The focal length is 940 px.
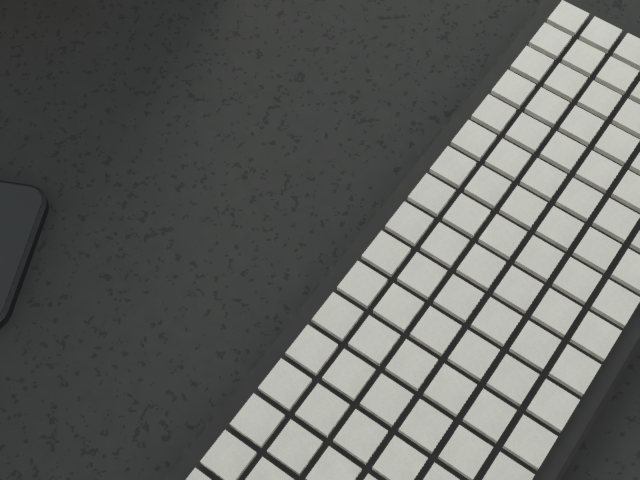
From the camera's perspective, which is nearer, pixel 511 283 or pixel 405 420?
pixel 405 420

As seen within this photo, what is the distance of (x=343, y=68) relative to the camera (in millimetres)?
492

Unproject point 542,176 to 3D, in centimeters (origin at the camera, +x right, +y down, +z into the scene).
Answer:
(10.4, -3.0, 44.1)

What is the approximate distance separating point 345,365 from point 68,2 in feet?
0.86

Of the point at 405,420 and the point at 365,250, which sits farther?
the point at 365,250

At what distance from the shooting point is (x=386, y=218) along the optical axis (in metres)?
0.43

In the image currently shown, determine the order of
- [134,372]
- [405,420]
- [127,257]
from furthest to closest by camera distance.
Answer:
[127,257] > [134,372] > [405,420]

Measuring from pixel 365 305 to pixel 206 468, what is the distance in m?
0.10

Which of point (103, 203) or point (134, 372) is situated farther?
point (103, 203)

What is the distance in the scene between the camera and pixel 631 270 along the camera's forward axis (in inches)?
16.42

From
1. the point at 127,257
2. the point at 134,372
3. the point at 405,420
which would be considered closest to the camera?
the point at 405,420

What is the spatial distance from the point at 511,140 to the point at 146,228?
0.18m

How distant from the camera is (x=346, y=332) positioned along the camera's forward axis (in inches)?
15.80

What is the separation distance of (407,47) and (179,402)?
224 millimetres

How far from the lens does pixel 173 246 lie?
0.44m

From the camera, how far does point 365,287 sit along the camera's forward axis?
412mm

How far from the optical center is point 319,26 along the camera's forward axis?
0.51 metres

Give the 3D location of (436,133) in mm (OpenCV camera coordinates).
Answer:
(58, -53, 473)

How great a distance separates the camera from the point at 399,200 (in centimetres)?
43.7

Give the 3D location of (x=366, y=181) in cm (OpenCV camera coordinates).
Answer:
(2.3, -2.8, 45.8)

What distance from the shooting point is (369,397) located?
387 mm

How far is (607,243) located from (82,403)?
242mm

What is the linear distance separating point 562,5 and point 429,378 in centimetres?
22.0
